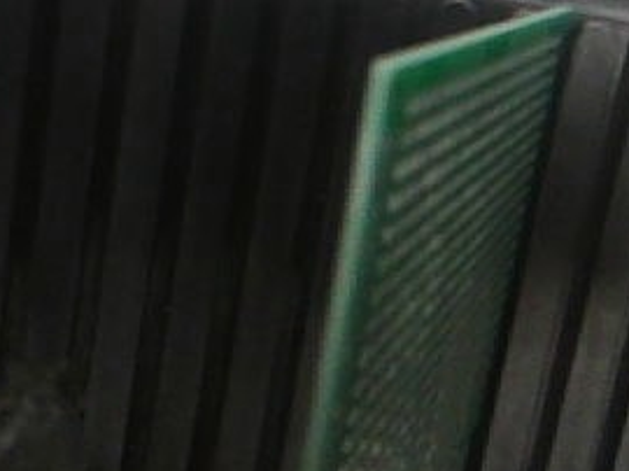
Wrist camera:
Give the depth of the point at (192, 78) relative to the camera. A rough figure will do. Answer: around 15 centimetres
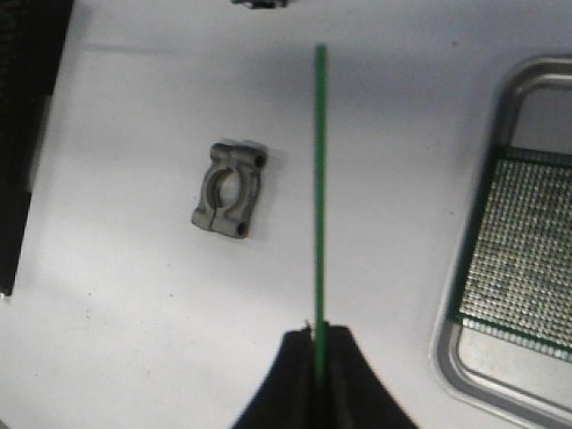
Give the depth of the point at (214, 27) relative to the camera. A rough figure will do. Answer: around 37 centimetres
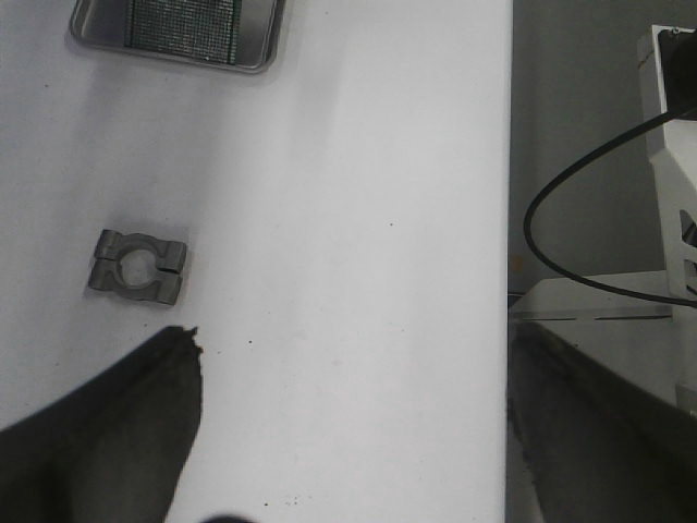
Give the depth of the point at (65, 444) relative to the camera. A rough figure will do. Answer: around 7 centimetres
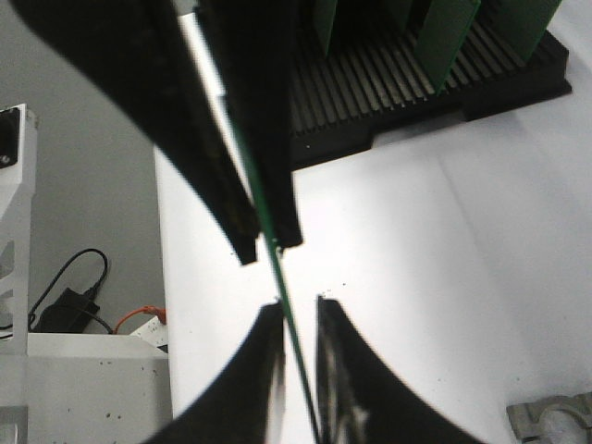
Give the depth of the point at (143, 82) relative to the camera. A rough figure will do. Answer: around 8 centimetres
